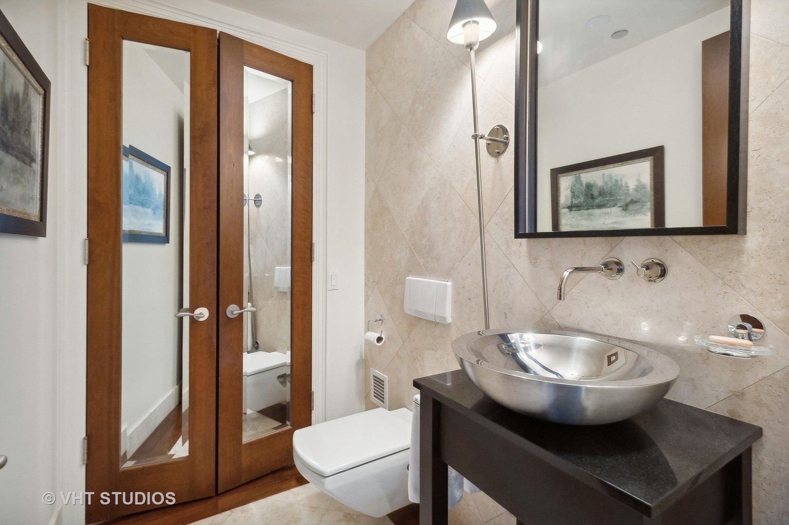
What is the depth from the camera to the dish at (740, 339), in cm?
74.9
